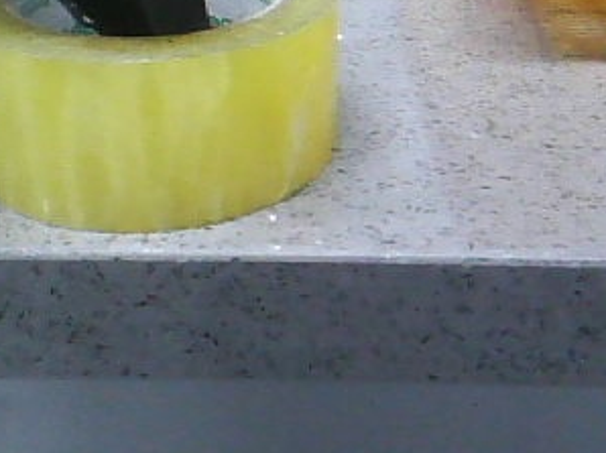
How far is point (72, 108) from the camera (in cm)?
24.6
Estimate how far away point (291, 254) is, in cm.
25.2
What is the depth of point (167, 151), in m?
0.251
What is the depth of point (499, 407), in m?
0.293
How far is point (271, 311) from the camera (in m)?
0.257
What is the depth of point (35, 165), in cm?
25.6
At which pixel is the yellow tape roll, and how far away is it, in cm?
(66, 122), 24.8 cm
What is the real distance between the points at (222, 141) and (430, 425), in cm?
11.0
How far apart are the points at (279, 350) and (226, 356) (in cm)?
1.4
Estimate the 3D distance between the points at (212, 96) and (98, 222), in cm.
4.5
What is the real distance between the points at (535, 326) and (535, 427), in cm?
5.5
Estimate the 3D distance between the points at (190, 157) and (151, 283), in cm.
3.4
